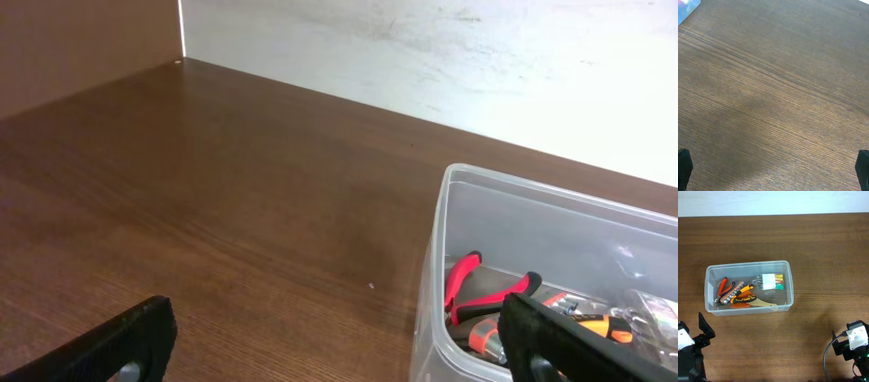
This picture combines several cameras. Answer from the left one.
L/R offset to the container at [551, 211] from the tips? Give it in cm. About 18.7 centimetres to the right, I think.
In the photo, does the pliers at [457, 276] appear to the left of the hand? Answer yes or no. No
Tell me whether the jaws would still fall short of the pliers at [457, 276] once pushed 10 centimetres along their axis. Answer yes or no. Yes
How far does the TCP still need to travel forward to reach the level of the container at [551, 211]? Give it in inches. Still 7.6 inches.
